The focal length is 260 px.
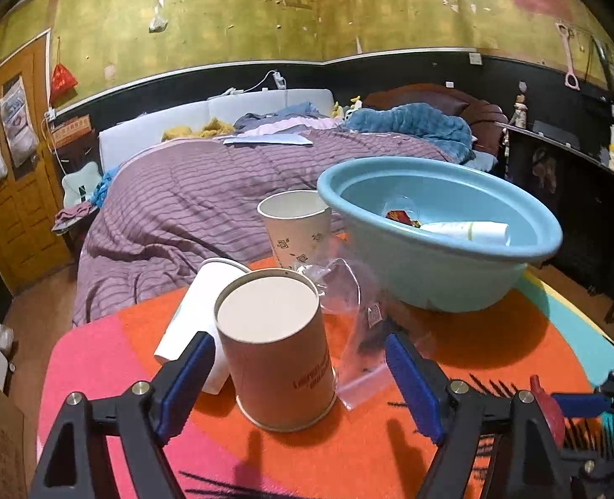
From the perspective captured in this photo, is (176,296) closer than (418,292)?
No

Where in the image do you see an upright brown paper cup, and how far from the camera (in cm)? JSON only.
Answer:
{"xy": [277, 353], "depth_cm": 10.5}

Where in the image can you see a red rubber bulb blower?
[548,407]

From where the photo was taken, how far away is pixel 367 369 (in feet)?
0.559

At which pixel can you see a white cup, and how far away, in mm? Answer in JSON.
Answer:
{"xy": [194, 307], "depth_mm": 159}

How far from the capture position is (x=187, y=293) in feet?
0.559

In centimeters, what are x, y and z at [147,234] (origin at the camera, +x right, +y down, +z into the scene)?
(-29.3, -3.2, 41.1)

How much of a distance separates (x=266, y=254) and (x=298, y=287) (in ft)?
1.051

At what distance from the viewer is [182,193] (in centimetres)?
46.1

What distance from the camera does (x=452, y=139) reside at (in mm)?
1080

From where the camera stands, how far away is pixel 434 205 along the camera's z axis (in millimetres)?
346

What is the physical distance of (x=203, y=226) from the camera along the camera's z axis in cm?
43.4

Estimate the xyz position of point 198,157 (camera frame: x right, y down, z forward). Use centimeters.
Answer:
(-25.0, -21.8, 53.9)

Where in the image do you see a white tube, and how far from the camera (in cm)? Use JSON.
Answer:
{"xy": [466, 231], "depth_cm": 26.2}

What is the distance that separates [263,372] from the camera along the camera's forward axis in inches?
4.29

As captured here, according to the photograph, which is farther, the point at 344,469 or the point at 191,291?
the point at 191,291

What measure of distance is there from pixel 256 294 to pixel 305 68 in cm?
276.5

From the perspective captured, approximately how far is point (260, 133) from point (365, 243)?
1024 millimetres

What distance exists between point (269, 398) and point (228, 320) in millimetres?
48

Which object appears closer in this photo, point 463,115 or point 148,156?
point 148,156

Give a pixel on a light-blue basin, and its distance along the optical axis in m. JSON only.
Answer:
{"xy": [449, 277], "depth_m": 0.168}

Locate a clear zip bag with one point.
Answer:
(361, 324)

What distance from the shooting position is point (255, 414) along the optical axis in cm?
13.2
